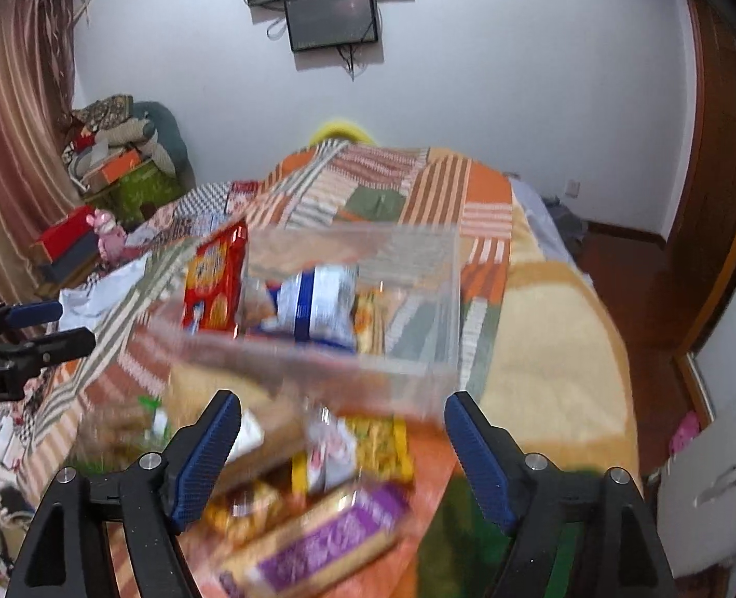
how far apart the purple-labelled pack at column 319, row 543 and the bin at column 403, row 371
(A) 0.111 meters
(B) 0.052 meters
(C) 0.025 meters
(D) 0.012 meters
(A)

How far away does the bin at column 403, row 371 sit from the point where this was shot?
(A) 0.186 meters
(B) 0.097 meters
(A)

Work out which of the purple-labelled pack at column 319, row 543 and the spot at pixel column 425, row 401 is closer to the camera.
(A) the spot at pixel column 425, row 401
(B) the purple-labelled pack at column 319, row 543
(B)

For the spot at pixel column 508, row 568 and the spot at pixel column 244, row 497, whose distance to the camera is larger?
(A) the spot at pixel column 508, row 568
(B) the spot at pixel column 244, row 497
(B)

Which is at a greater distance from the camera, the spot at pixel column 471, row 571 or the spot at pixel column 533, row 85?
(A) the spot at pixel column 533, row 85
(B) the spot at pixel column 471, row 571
(A)

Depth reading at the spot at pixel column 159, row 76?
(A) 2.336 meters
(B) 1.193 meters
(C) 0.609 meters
(B)

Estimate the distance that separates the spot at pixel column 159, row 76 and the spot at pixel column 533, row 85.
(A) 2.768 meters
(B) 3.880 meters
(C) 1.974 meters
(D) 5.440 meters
(C)

